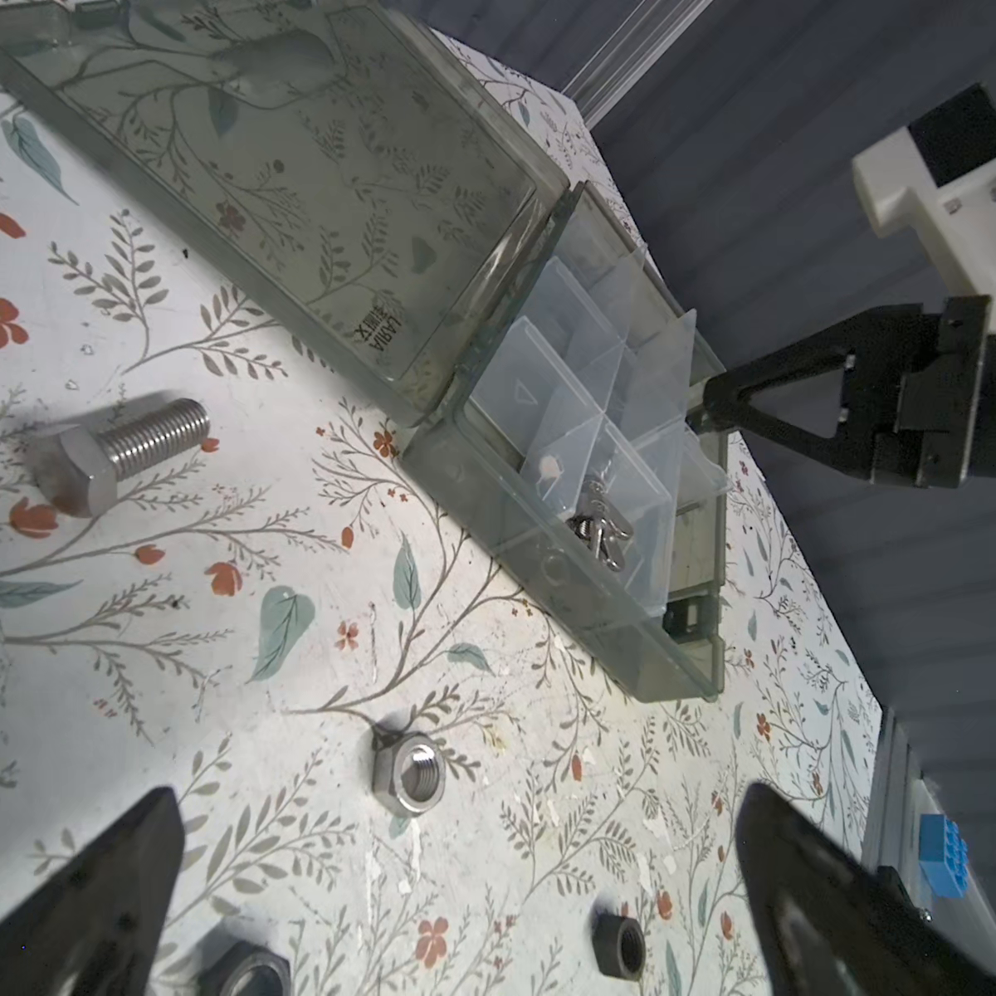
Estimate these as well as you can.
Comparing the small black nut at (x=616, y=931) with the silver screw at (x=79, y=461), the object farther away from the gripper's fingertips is the small black nut.
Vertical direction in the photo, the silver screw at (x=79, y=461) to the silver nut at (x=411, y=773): down.
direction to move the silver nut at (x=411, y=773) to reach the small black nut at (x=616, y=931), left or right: right
